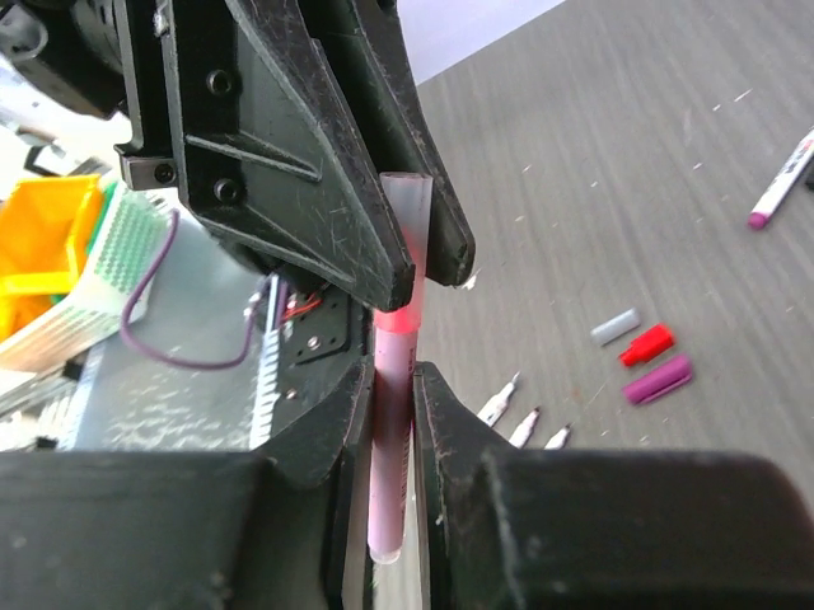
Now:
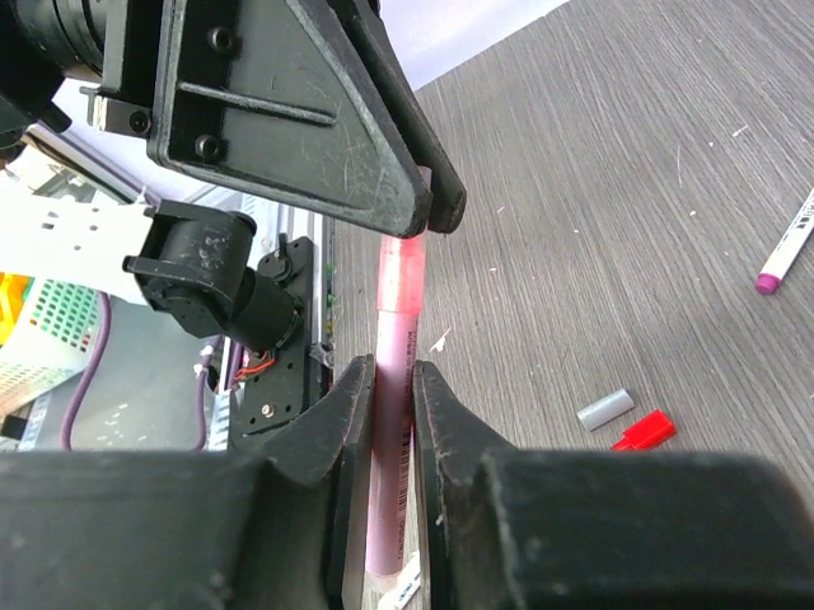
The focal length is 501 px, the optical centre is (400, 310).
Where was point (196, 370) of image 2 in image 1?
[245, 314]
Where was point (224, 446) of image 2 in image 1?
[273, 377]
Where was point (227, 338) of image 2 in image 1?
[273, 287]
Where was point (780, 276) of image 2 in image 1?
[768, 214]
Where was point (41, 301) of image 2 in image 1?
[103, 254]
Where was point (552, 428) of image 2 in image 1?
[569, 346]
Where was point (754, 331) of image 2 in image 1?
[745, 259]
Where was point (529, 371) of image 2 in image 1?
[550, 301]
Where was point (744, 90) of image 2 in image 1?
[748, 61]
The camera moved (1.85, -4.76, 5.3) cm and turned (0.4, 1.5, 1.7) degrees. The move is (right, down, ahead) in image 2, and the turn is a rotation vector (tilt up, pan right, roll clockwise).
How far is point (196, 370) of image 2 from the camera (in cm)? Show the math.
Same point in image 1: (245, 314)
Lens distortion: small
Corrected for the turn = (245, 314) rotated by (-0.4, -1.5, -1.7) degrees = (231, 322)
Disparity in y = 322 - 370 = -48 px
Pixels from centre = 322 - 310 = 12 px
Depth = (focal length × move down - pixels from centre × move ahead) / disparity = (501 × (-4.76) - 12 × 5.3) / (-48) = (-2384.76 - 63.6) / (-48) = -2448.36 / (-48) = 51.0 cm
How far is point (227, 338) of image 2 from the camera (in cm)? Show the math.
Same point in image 1: (273, 287)
Lens distortion: small
Corrected for the turn = (273, 287) rotated by (-0.4, -1.5, -1.7) degrees = (258, 294)
Disparity in y = 294 - 338 = -44 px
Pixels from centre = 294 - 310 = -16 px
Depth = (focal length × move down - pixels from centre × move ahead) / disparity = (501 × (-4.76) - (-16) × 5.3) / (-44) = (-2384.76 - (-84.8)) / (-44) = -2299.96 / (-44) = 52.3 cm
